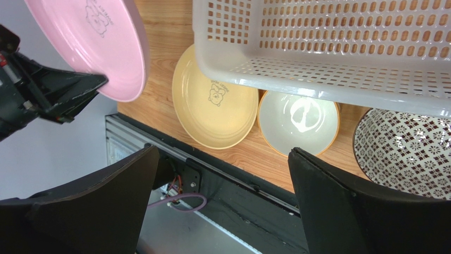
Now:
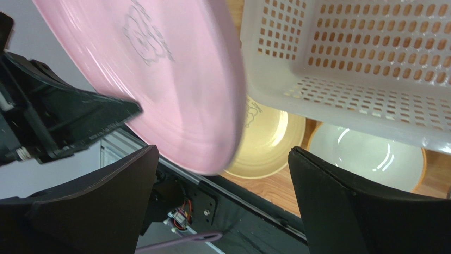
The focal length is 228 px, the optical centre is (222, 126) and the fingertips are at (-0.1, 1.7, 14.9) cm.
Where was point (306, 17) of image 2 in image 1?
[253, 8]
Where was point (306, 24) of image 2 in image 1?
[254, 14]
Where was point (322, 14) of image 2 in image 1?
[266, 4]
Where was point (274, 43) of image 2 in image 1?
[223, 31]
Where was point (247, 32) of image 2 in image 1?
[197, 23]
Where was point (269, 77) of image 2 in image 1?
[219, 58]
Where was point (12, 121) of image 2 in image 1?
[20, 89]
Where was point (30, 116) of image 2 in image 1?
[31, 86]
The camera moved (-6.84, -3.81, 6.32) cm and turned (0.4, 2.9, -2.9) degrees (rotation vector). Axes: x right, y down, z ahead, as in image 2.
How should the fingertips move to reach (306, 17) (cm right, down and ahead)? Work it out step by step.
Match in image 1: (253, 8)
Lens distortion: small
Corrected for the turn = (253, 8) rotated by (-0.4, -2.9, 2.9) degrees = (247, 12)
Parallax in x = 247 - 306 = -59 px
Pixels from centre = 247 - 222 = 25 px
Depth = (focal length * move right - pixels from centre * move ahead) / parallax = (228 * (-6.84) - 25 * 6.32) / (-59) = (-1559.52 - 158) / (-59) = -1717.52 / (-59) = 29.1 cm
Right of the camera = (x - centre x) * depth / focal length = (306 - 222) * 29.1 / 228 = 10.7 cm
Down from the camera = (y - centre y) * depth / focal length = (17 - 126) * 29.1 / 228 = -13.9 cm
From the fingertips = (right, down, depth) - fingertips = (10.7, -13.9, 29.1) - (-0.1, 1.7, 14.9) = (10.8, -15.6, 14.2) cm
Would closing now pinch that exact spot? no
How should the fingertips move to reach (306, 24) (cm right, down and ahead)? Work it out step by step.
Match in image 1: (254, 14)
Lens distortion: small
Corrected for the turn = (254, 14) rotated by (-0.4, -2.9, 2.9) degrees = (248, 18)
Parallax in x = 248 - 306 = -58 px
Pixels from centre = 248 - 222 = 26 px
Depth = (focal length * move right - pixels from centre * move ahead) / parallax = (228 * (-6.84) - 26 * 6.32) / (-58) = (-1559.52 - 164.32) / (-58) = -1723.84 / (-58) = 29.7 cm
Right of the camera = (x - centre x) * depth / focal length = (306 - 222) * 29.7 / 228 = 10.9 cm
Down from the camera = (y - centre y) * depth / focal length = (24 - 126) * 29.7 / 228 = -13.3 cm
From the fingertips = (right, down, depth) - fingertips = (10.9, -13.3, 29.7) - (-0.1, 1.7, 14.9) = (11.0, -15.0, 14.8) cm
Would closing now pinch that exact spot? no
